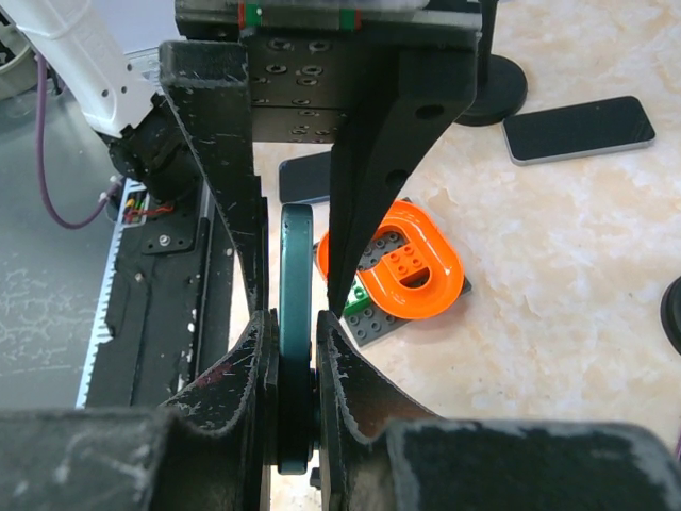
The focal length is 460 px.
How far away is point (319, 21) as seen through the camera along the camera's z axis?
0.11m

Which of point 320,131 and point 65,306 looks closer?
point 320,131

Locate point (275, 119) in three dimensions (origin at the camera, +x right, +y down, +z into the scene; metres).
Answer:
(-0.024, -0.049, 0.164)

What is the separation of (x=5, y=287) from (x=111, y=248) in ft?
0.49

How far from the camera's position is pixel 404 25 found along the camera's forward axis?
0.365ft

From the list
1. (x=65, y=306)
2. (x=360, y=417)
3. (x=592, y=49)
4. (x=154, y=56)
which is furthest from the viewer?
(x=154, y=56)

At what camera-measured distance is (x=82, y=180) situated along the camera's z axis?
0.64 meters

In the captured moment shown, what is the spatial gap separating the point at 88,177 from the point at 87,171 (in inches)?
0.44

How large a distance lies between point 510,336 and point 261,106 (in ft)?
1.21

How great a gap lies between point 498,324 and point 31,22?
486 mm

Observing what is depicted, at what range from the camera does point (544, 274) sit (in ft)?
1.53

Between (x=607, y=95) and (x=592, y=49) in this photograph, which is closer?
(x=607, y=95)

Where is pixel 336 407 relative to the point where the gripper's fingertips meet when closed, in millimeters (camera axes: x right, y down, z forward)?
(13, 4, -72)

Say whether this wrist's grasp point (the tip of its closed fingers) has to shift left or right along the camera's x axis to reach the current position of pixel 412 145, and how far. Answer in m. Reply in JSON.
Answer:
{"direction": "right", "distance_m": 0.034}

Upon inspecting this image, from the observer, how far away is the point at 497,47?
2.053ft

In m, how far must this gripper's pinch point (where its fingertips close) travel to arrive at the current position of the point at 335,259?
0.04

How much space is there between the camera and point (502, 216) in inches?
19.88

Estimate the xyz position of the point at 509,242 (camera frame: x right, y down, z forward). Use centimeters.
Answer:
(17.5, -1.4, 49.0)

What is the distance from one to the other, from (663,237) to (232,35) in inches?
19.39

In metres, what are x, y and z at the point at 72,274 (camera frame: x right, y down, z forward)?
(-0.338, 0.023, 0.559)

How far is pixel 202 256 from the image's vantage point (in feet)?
1.79

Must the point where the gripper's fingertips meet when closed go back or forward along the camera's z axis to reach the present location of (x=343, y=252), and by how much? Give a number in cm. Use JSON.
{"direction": "forward", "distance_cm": 2.6}

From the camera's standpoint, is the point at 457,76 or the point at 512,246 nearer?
the point at 457,76

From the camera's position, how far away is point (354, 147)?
0.506 feet

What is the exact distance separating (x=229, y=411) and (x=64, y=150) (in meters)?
0.75

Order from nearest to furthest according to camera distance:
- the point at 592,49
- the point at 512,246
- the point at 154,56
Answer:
the point at 512,246
the point at 592,49
the point at 154,56

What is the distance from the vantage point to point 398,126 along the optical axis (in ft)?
0.42
